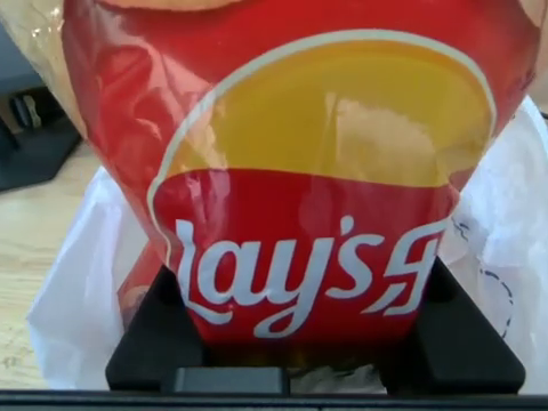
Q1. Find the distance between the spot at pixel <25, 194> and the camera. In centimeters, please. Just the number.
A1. 47.7

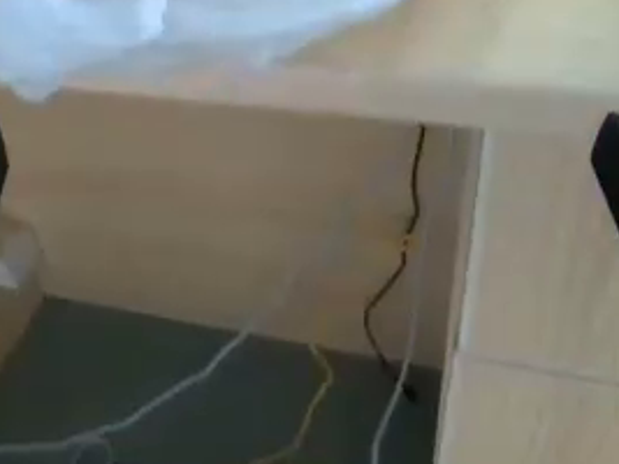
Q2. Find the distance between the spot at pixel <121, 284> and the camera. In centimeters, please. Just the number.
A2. 135.4

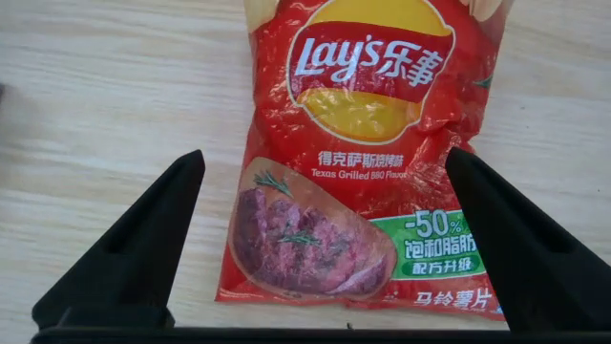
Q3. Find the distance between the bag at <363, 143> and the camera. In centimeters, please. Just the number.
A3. 15.3

